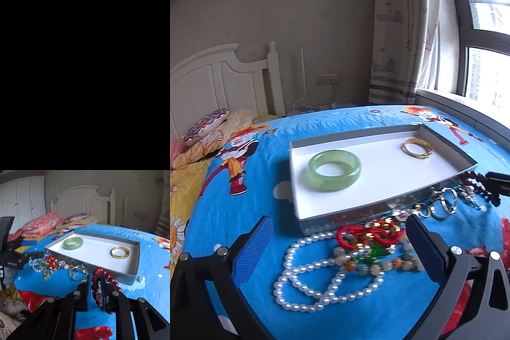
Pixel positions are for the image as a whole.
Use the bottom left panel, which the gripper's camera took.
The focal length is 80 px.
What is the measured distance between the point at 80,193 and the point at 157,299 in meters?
1.598

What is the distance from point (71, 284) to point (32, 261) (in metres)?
0.193

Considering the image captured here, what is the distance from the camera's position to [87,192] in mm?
1097

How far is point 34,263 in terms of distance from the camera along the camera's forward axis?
24.3 centimetres

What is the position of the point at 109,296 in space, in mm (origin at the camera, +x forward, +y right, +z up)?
(71, 22, -40)

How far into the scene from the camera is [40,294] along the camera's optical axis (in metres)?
0.155

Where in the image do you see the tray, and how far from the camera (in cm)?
[137,260], 17.6 cm

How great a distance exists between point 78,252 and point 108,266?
0.109m

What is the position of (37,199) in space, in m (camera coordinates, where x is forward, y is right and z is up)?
(1.633, -1.354, 1.479)

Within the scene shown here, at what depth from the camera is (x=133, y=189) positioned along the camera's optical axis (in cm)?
72.1

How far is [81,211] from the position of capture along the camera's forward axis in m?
1.357

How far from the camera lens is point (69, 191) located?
49.00 inches

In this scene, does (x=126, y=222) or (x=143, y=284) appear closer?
(x=143, y=284)

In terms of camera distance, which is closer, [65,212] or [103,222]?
[103,222]

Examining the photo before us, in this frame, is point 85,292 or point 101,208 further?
point 101,208

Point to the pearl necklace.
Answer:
(34, 266)

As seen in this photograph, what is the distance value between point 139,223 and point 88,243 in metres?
1.028

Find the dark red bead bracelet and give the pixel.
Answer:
(98,286)

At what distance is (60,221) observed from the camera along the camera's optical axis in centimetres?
133.7

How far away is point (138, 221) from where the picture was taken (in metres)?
0.925
